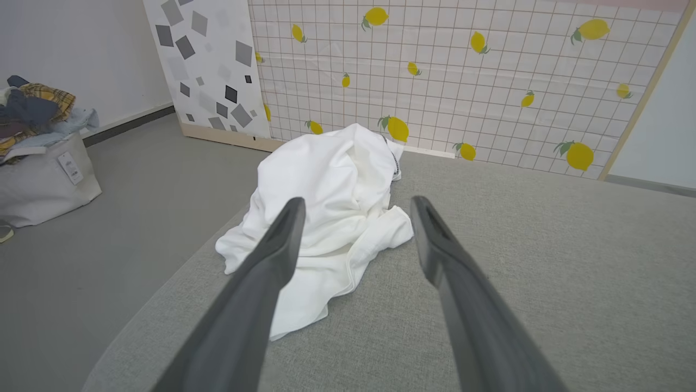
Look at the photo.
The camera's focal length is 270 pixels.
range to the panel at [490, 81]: 803mm
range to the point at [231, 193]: 1028mm
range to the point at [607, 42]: 660mm
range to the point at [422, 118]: 931mm
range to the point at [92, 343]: 573mm
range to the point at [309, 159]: 340mm
